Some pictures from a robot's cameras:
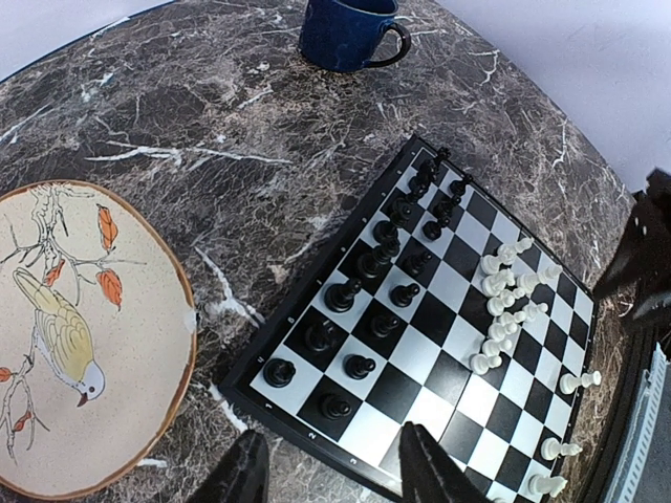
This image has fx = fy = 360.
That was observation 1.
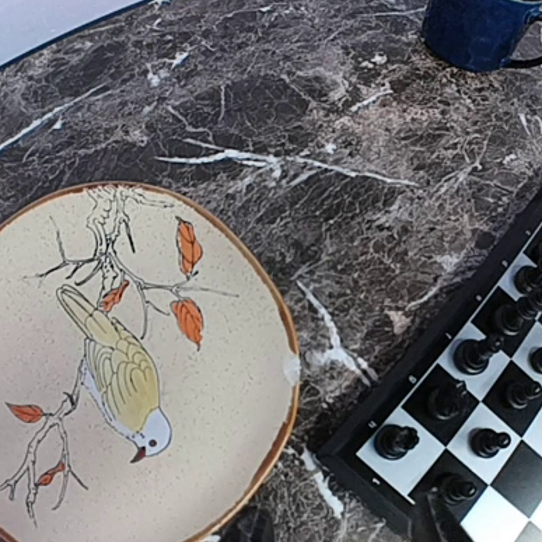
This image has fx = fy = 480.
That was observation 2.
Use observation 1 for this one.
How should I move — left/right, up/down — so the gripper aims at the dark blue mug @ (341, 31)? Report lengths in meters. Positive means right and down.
0.010, -0.160
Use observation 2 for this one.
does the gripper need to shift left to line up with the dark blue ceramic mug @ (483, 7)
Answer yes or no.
no
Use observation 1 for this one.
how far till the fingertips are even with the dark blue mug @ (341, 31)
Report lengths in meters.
0.304
